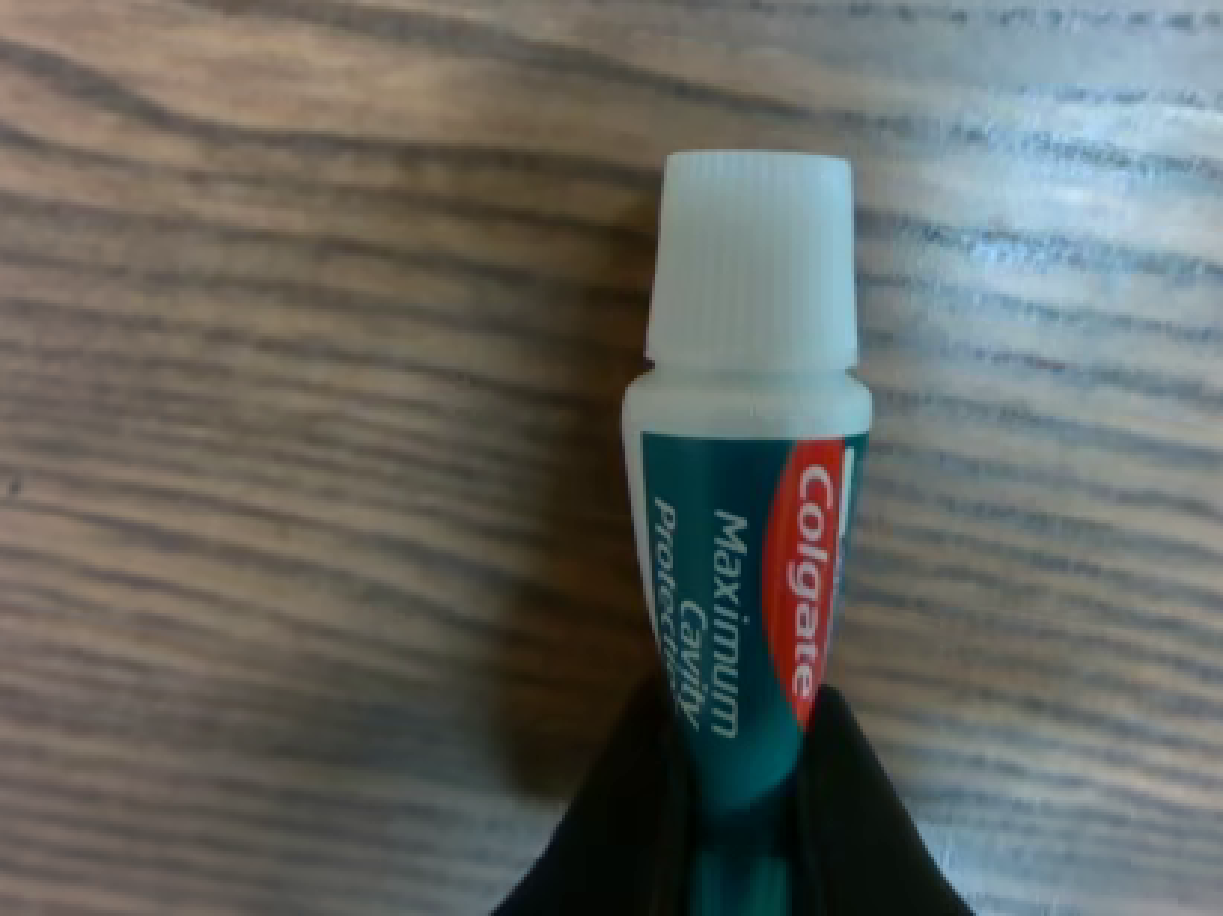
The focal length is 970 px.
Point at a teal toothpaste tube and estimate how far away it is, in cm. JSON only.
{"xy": [745, 408], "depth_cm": 7.3}
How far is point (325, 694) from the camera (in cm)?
10.3
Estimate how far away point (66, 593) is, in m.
0.103
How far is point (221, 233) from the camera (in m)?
0.098
